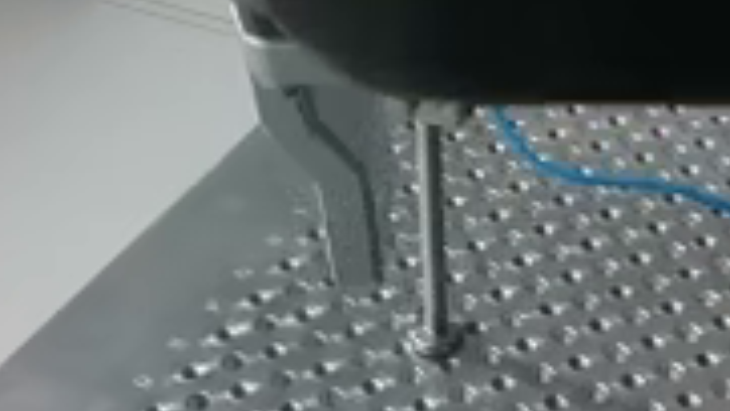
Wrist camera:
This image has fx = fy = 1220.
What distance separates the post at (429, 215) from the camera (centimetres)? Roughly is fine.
I'd estimate 40 centimetres.
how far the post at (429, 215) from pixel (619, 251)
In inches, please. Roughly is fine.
roughly 4 inches
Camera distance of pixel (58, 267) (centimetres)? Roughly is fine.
I'd say 156 centimetres.
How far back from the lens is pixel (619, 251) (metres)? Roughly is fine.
It's roughly 0.47 metres from the lens.
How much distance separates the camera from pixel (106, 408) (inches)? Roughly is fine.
About 17 inches.
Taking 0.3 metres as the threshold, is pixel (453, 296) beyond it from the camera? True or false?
True
